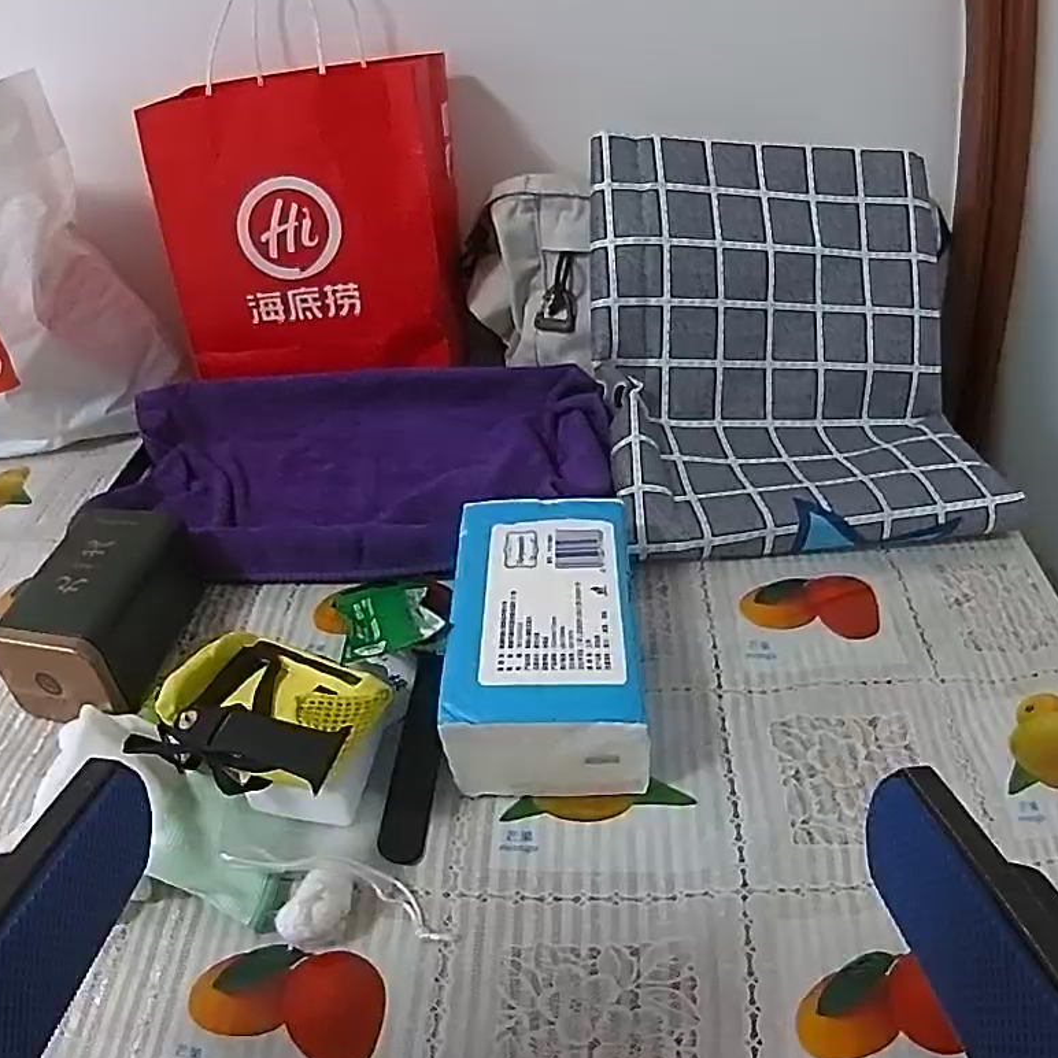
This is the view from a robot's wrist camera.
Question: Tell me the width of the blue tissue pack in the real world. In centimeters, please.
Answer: Approximately 8.7cm.

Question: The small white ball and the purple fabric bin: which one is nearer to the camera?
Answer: The small white ball.

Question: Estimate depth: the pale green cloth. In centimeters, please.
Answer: Approximately 33.5cm.

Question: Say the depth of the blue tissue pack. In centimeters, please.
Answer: Approximately 37.8cm.

